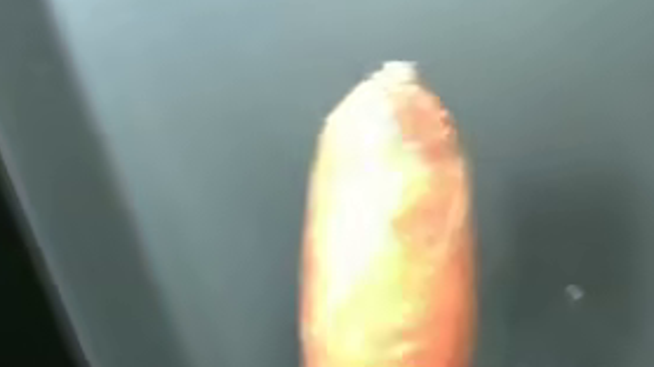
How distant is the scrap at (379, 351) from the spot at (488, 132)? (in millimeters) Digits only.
68
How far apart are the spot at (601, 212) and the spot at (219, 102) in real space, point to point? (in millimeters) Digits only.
70
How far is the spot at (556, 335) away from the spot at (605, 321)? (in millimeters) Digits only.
10
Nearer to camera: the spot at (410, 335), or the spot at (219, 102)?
spot at (410, 335)
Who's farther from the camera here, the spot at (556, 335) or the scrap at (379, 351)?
spot at (556, 335)
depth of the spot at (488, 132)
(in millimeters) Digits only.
134
